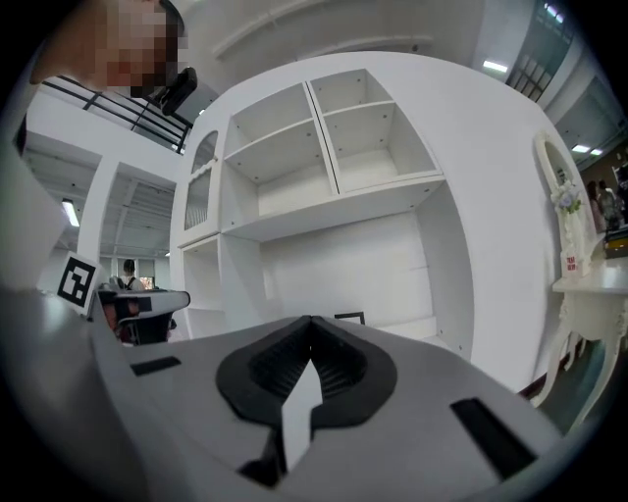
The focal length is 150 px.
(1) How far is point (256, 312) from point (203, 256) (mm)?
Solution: 376 mm
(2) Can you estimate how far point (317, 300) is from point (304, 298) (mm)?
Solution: 62 mm
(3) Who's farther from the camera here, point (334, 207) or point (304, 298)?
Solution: point (304, 298)
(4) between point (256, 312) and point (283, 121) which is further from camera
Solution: point (283, 121)
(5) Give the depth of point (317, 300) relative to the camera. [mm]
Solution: 638 mm
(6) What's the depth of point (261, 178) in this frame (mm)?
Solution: 680 mm
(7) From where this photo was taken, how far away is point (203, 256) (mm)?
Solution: 613 mm
